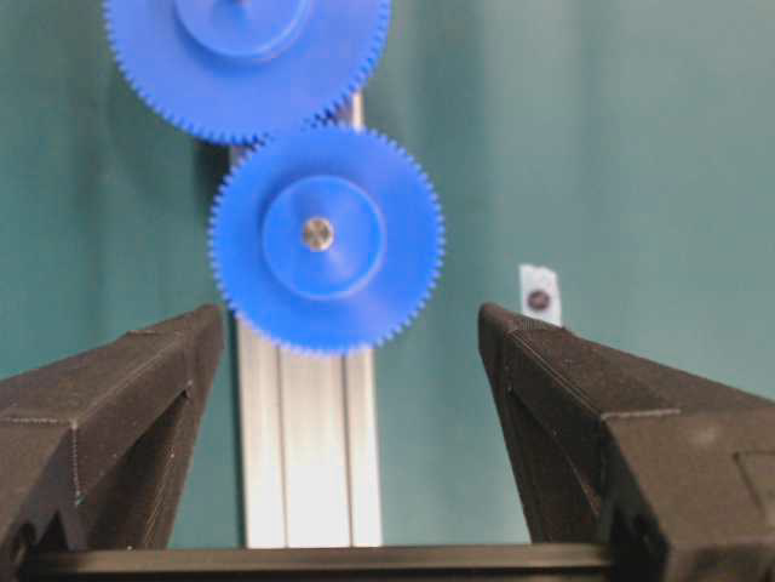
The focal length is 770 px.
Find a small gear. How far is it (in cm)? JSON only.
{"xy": [327, 223], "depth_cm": 30.4}
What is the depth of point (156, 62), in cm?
33.9
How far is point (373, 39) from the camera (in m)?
0.334
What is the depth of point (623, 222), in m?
0.380
